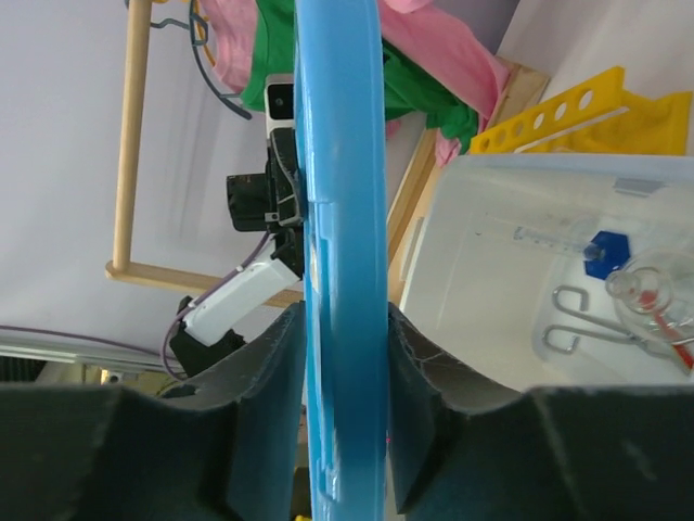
How far away from the viewer does the surface at 118,193 sit in inches? -> about 27.4 inches
How far are the surface at 395,233 and the surface at 632,181 from each other in inches? -> about 27.7 inches
Where along the depth axis is the surface at 529,290, counting from the camera in inches? -> about 20.1 inches
More than 10 inches between the camera and the surface at 424,275? True or false? -> true
Depth of the surface at 291,139 from the viewer in inches? -> about 16.8 inches
Estimate depth: the surface at 395,233. Use inches. -> about 37.8 inches
Determine whether the surface at 685,267 is positioned at a distance of less than 7 inches from the camera. True or false? -> false
From the camera, how far is the surface at 632,181 in inches? -> about 10.3 inches
